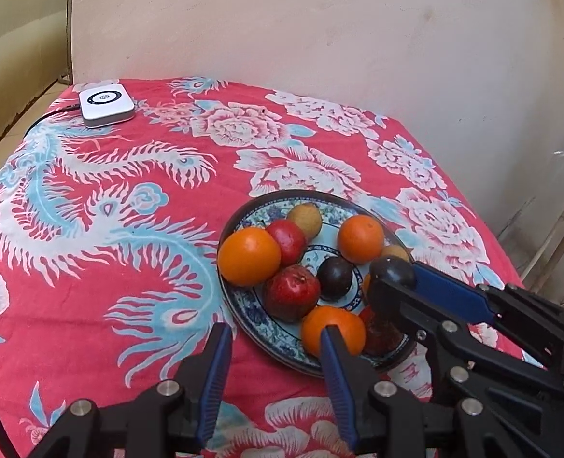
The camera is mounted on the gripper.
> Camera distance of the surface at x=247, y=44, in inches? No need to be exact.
Maybe 14 in.
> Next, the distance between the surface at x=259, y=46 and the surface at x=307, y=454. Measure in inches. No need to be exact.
The distance is about 18 in.
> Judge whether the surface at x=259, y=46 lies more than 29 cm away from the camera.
Yes.
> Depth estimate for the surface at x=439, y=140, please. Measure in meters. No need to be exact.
0.56 m or so.
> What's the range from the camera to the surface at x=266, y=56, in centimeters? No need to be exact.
38 cm, roughly.
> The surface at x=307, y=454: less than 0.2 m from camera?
Yes.
